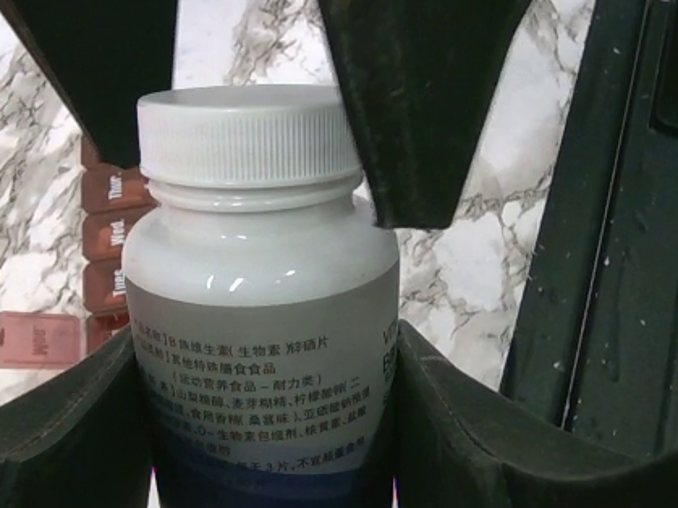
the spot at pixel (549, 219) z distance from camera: 367 millimetres
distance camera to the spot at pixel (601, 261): 356 millimetres
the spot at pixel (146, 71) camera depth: 118 millimetres
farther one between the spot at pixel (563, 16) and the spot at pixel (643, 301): The spot at pixel (563, 16)
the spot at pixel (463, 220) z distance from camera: 362 millimetres
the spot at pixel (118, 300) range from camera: 314 millimetres
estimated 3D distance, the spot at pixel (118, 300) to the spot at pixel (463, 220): 192 millimetres
